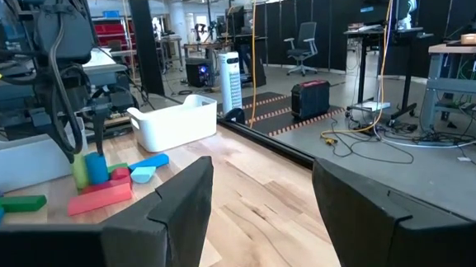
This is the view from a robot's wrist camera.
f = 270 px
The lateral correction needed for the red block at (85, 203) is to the left.
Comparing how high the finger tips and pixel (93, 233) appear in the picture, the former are higher.
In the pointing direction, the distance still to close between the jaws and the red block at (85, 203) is 24.3 cm.
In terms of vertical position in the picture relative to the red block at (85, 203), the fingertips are further up.
